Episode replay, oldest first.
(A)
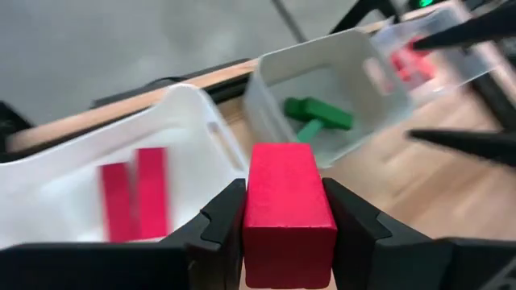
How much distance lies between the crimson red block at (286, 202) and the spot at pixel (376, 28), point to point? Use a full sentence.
A string stretched from the crimson red block at (286, 202) to the spot at pixel (376, 28) would measure 0.497 m.
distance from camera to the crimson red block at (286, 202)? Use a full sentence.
Looking through the camera, the crimson red block at (286, 202) is about 0.088 m away.
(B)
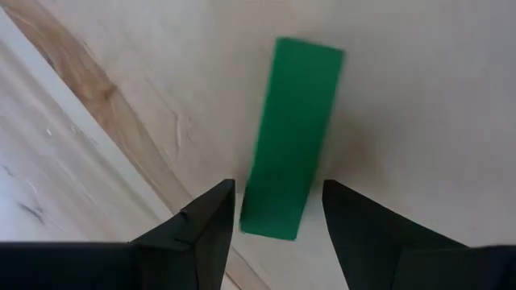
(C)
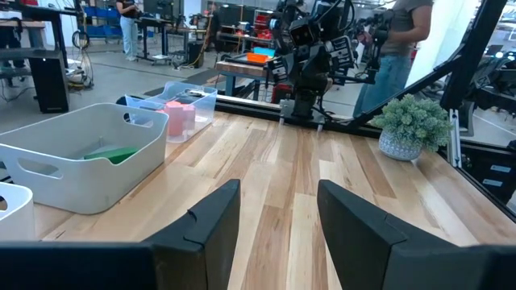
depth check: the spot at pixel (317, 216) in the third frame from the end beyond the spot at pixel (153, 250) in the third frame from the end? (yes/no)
Yes.
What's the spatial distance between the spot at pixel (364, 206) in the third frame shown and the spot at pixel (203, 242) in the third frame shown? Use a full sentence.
The Euclidean distance from the spot at pixel (364, 206) in the third frame shown to the spot at pixel (203, 242) in the third frame shown measures 0.050 m.
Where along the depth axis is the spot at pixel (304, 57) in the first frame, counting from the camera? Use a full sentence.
The range from the camera to the spot at pixel (304, 57) in the first frame is 0.342 m.
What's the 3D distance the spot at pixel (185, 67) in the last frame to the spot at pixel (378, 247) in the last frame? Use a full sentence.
Between the spot at pixel (185, 67) in the last frame and the spot at pixel (378, 247) in the last frame, the distance is 5.471 m.
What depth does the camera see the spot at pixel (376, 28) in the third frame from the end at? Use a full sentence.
Relative to the camera, the spot at pixel (376, 28) in the third frame from the end sits at a depth of 0.474 m.
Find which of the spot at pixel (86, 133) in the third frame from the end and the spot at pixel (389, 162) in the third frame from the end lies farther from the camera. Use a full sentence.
Comparing the spot at pixel (389, 162) in the third frame from the end and the spot at pixel (86, 133) in the third frame from the end, the more distant object is the spot at pixel (389, 162) in the third frame from the end.
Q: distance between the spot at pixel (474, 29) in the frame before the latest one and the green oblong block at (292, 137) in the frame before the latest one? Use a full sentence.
A string stretched from the spot at pixel (474, 29) in the frame before the latest one to the green oblong block at (292, 137) in the frame before the latest one would measure 0.086 m.
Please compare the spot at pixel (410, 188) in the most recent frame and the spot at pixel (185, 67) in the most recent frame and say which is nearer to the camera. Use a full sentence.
Between the spot at pixel (410, 188) in the most recent frame and the spot at pixel (185, 67) in the most recent frame, the one that comes first in depth is the spot at pixel (410, 188) in the most recent frame.
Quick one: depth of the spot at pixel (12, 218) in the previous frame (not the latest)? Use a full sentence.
Judging by eye, the spot at pixel (12, 218) in the previous frame (not the latest) is 0.116 m from the camera.
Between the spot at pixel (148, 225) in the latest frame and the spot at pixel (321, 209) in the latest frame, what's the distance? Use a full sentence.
The distance separating the spot at pixel (148, 225) in the latest frame and the spot at pixel (321, 209) in the latest frame is roughly 0.281 m.
